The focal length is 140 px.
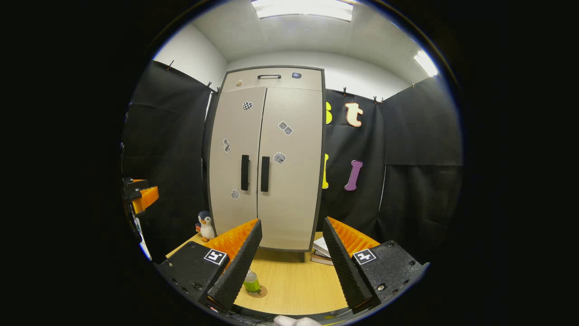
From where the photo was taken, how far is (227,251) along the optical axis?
0.079 metres

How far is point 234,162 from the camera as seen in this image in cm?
53.7

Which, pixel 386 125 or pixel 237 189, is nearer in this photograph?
pixel 237 189

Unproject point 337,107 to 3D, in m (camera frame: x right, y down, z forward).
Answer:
(0.420, -0.665, 1.009)

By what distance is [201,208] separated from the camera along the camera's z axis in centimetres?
106.6

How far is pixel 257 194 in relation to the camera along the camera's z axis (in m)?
0.542

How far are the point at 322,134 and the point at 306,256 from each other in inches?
27.87

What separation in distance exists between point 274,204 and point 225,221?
0.276 meters

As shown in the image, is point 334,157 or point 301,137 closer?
point 301,137

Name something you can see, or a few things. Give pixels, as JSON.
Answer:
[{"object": "coaster", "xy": [263, 292]}]

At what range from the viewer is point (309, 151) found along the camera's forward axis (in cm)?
51.9

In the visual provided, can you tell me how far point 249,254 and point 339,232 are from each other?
85 mm

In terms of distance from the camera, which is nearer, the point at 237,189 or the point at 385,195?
the point at 237,189

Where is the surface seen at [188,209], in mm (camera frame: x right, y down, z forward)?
(-926, 374, 936)

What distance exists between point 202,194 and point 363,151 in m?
1.532

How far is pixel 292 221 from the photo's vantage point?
1.786 ft

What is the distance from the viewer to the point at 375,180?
105.2 centimetres

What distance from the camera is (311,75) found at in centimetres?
48.7
